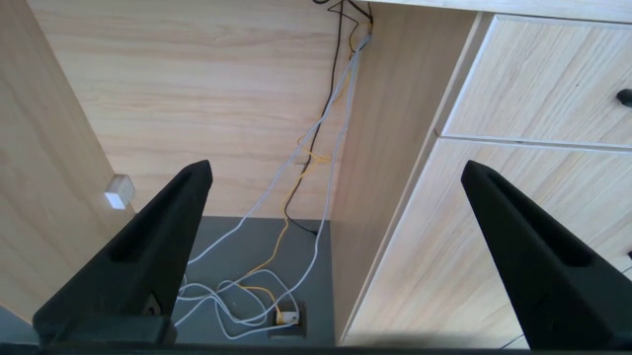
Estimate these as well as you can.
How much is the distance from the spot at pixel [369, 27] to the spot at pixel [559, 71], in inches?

Around 21 inches

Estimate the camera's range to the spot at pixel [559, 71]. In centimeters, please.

Around 28 centimeters

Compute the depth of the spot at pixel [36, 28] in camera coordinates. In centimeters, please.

Around 75 centimeters

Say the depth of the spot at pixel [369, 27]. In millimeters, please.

Around 729 millimeters

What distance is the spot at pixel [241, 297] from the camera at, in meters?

Around 1.06 meters

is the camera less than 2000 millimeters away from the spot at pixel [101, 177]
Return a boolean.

True

